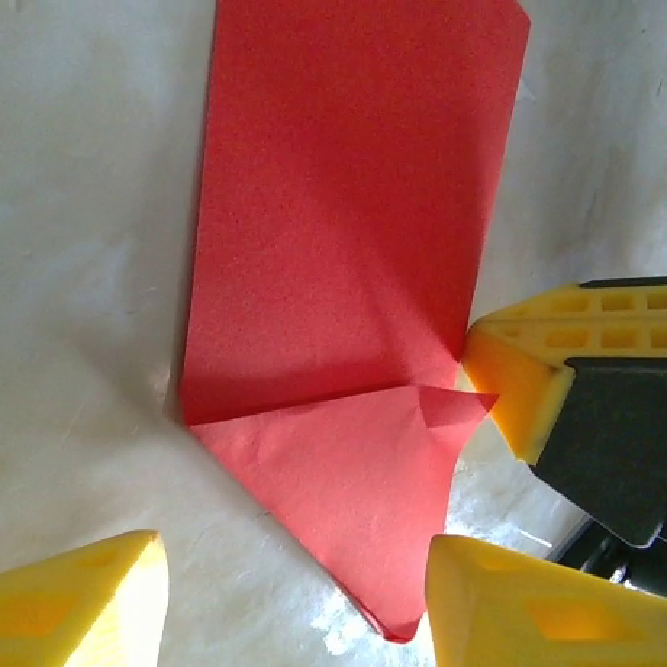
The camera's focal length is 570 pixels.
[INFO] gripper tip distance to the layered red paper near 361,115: 3 inches
